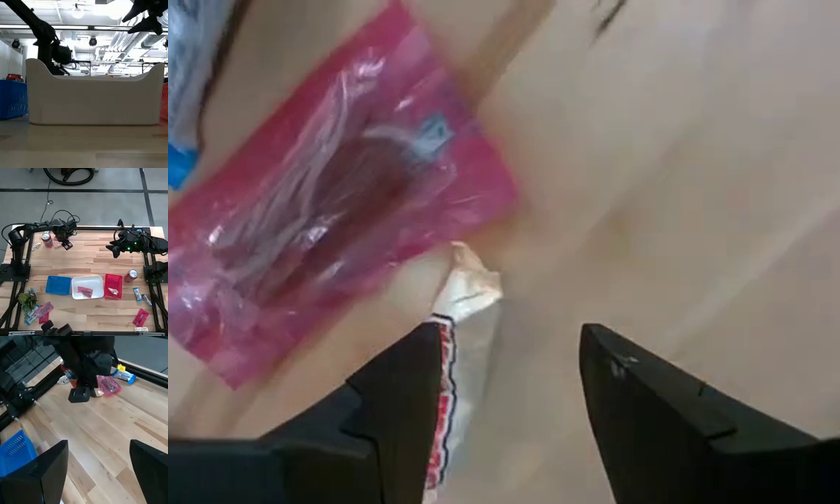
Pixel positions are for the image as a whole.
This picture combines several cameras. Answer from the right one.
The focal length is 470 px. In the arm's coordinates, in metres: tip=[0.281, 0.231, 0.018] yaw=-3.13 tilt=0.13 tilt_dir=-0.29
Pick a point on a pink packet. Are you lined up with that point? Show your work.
Pink packet: pixel (318, 219)
Spot straight below the gripper: (519, 304)
Offset right in the picture ≈ -0.054 m
Offset up in the picture ≈ 0.026 m
Picture right, in the arm's axes = (cos(yaw), sin(yaw)) = (cos(-3.13), sin(-3.13)) = (-1.000, -0.012)
Picture up, in the arm's axes = (-sin(yaw), cos(yaw)) = (0.012, -1.000)
Move = offset right × picture right + offset up × picture up = -0.054 × (-1.000, -0.012) + 0.026 × (0.012, -1.000) = (0.054, -0.025) m
Goal = tip + move = (0.281, 0.231) + (0.054, -0.025) = (0.335, 0.206) m
Length of the move = √(0.054² + (-0.025)²) = 0.060 m
Lined up (within 0.02 m)? 0.060 ≥ 0.02, so no
